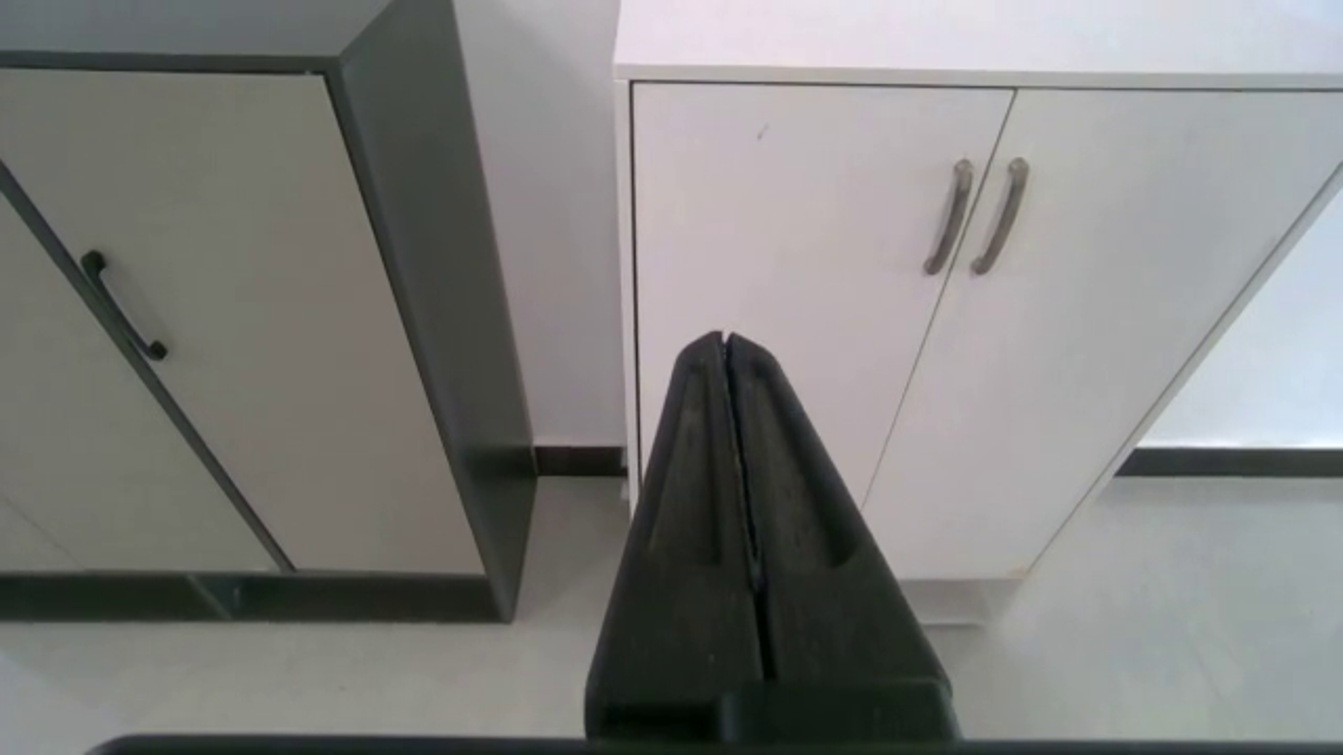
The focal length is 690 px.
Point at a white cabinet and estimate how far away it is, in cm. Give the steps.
Position in the image: (924, 294)
Endpoints: (626, 290), (1253, 290)
Size in pixels = 1253 - 626 = 627 px
Physical size ≈ 47.9 cm
Distance from the camera = focal length · physical size / size in pixels = 690 · 47.9 / 627 = 52.7 cm
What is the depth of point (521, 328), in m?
0.90
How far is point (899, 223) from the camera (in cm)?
48.0
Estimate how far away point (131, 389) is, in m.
0.59
